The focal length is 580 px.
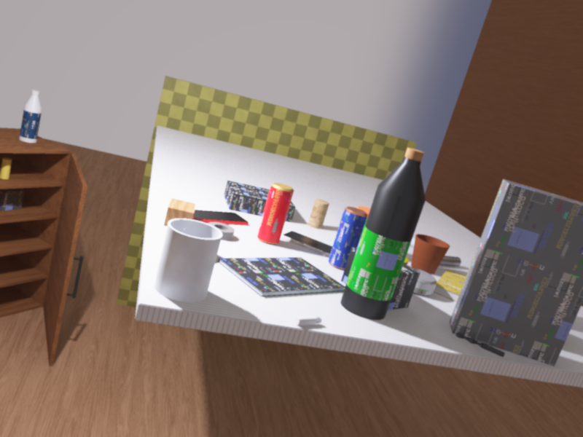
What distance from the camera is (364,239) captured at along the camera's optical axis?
3.416ft

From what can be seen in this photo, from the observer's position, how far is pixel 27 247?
7.503 feet

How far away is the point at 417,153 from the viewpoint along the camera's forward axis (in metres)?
1.001

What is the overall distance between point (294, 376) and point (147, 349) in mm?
619

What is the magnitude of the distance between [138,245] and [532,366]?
1892 millimetres

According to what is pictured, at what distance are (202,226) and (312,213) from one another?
0.620m

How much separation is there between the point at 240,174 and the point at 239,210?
1.555 ft

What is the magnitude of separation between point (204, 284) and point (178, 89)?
5.406 feet

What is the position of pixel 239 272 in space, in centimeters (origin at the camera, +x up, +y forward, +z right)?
(-10.0, 106.9, -9.6)

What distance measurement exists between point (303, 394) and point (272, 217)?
1.281m

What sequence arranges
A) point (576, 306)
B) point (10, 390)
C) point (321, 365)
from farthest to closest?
point (321, 365)
point (10, 390)
point (576, 306)

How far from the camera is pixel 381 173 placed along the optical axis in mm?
2702

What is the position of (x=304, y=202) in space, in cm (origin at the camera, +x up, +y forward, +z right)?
(4.9, 180.7, 4.0)

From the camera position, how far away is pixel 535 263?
3.425ft

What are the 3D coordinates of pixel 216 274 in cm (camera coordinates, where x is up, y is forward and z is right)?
(-10.3, 105.3, -13.6)

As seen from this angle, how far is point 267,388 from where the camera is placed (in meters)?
2.315

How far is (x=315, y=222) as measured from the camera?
154.7 cm

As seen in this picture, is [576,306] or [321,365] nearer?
[576,306]

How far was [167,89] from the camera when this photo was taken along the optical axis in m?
2.396

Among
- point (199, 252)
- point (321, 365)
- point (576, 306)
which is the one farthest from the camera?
point (321, 365)

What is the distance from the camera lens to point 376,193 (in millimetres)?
1031

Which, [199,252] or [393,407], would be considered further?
[393,407]
